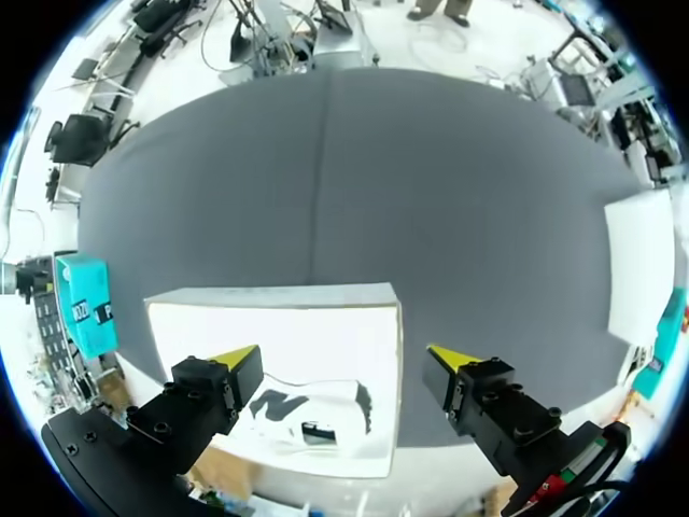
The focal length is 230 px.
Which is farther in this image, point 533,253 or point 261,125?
point 261,125

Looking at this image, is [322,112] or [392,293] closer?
[392,293]

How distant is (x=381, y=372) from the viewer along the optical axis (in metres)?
0.31

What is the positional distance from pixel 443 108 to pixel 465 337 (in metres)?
0.36

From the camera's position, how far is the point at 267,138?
0.31 metres

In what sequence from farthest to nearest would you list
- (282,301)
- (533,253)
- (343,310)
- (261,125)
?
1. (261,125)
2. (533,253)
3. (282,301)
4. (343,310)

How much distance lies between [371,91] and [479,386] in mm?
386

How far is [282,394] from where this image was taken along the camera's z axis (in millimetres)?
296

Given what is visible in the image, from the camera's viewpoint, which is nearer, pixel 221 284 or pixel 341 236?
pixel 341 236

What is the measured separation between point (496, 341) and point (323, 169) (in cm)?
37.5

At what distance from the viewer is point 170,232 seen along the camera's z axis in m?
0.35

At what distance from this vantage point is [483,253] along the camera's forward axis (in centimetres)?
28.3

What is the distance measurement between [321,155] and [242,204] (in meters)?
0.14

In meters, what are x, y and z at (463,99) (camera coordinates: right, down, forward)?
(0.195, -0.271, 0.263)

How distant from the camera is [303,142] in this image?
11.93 inches

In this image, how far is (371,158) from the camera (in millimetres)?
293

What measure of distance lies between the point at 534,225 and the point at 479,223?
11.2 cm

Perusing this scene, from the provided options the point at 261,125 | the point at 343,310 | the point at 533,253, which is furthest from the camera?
the point at 261,125

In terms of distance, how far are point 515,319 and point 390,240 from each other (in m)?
0.24

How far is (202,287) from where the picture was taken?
34.6 cm

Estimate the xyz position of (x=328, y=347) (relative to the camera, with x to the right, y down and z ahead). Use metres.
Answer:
(-0.024, 0.122, 0.320)

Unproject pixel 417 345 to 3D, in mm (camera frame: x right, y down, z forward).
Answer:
(105, 118, 306)

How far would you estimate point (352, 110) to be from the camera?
28.9 cm
